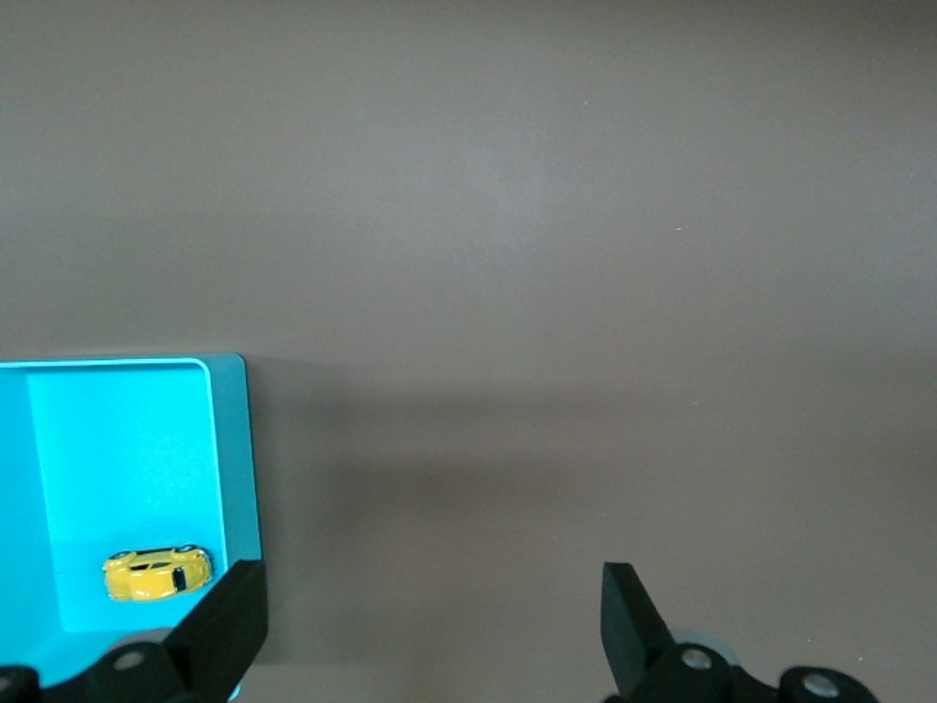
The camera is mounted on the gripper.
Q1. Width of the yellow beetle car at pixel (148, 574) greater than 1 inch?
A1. yes

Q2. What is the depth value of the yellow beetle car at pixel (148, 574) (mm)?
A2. 564

